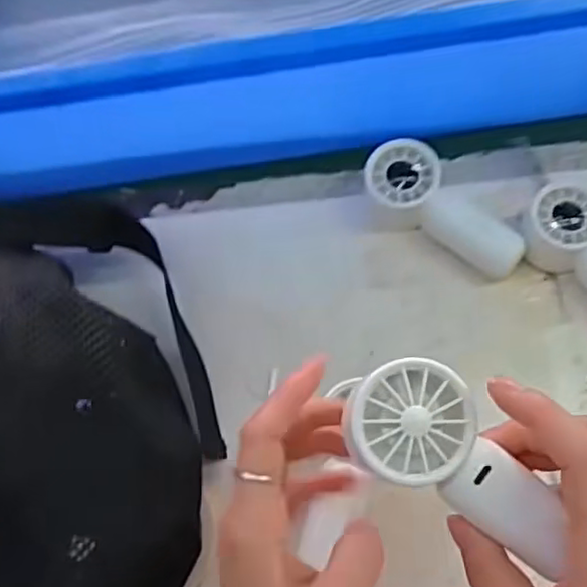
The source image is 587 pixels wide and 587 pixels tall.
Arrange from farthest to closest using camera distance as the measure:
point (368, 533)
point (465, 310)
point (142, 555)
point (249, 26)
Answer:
point (249, 26)
point (465, 310)
point (142, 555)
point (368, 533)

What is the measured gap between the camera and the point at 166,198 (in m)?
0.479

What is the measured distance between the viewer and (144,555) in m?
0.324

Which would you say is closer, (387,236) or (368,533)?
(368,533)

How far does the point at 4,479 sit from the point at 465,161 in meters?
0.352

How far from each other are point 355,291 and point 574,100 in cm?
23.7

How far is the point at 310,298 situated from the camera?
0.432 m

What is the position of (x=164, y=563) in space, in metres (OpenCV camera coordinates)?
(-0.068, 0.141, 0.330)

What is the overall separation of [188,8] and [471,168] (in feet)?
0.896

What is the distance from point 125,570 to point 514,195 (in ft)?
1.073

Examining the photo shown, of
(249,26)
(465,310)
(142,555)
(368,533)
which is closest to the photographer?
(368,533)

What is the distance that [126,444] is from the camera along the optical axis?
0.337 meters

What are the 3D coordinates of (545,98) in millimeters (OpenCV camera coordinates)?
(190, -142, 522)

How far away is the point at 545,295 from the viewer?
0.415 meters

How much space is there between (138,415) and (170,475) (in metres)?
0.036

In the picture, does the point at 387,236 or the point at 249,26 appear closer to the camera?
the point at 387,236

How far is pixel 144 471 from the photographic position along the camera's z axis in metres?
0.339

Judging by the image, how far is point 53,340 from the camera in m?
0.328

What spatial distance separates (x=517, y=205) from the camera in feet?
1.429

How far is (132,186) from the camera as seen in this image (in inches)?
19.24

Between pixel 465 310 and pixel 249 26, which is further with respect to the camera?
pixel 249 26

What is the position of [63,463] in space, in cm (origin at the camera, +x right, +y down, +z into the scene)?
(-10.8, 8.2, 31.0)

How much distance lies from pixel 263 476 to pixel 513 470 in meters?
0.096
